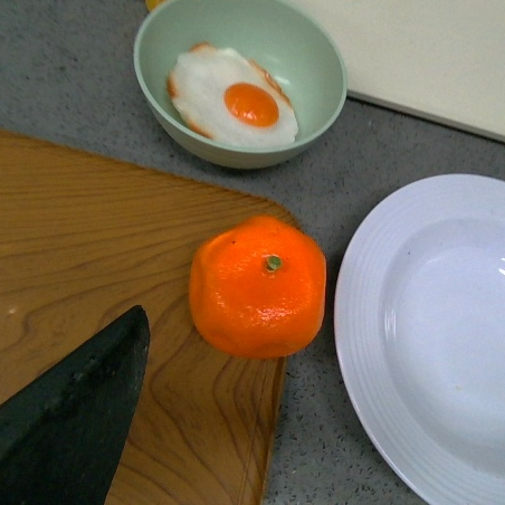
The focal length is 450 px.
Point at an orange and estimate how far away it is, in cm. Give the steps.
Position in the image: (257, 280)
Opposite edges: (257, 216), (257, 358)
Span in pixels = 358 - 216 = 142 px
Actual span ≈ 7.1 cm
Depth = focal length * actual span / span in pixels = 450 * 7.1 / 142 = 22.5 cm
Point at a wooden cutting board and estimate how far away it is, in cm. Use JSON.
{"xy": [56, 237], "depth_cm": 25.4}
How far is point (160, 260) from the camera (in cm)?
26.2
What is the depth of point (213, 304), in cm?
20.8
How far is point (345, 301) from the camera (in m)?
0.256
